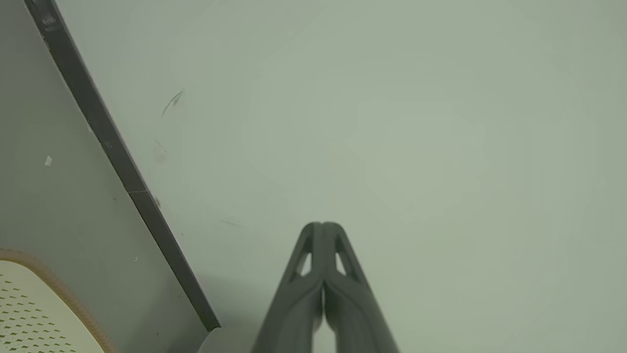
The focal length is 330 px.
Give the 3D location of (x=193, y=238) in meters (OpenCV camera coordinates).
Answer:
(-0.255, 0.133, 0.712)

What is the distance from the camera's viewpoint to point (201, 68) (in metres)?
0.53

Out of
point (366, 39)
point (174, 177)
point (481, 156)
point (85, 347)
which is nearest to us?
point (85, 347)

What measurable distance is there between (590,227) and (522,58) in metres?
0.35

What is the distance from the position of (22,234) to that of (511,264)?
81.7cm

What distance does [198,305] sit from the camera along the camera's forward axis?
82.7 cm

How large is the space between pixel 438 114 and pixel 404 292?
1.324 feet

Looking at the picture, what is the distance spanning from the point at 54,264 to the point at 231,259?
0.32 m

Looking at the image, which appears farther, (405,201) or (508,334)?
(508,334)

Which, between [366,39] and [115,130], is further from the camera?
[115,130]

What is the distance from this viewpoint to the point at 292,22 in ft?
1.56

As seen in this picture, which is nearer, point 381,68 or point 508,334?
point 381,68

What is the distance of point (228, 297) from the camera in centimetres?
79.8

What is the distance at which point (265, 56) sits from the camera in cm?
50.4

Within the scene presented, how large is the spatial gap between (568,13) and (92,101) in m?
0.73

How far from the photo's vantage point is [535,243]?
1.964 ft

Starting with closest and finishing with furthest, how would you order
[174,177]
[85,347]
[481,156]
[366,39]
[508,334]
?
[85,347]
[366,39]
[481,156]
[174,177]
[508,334]

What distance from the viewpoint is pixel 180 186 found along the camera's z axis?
0.65 m

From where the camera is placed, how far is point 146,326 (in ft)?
2.19

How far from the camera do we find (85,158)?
1.895 feet

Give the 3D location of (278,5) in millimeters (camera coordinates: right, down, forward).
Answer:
(-49, -237, 467)

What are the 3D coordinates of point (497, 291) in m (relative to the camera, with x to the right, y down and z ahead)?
(0.384, 0.241, 0.669)

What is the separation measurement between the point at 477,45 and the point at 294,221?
0.43 m
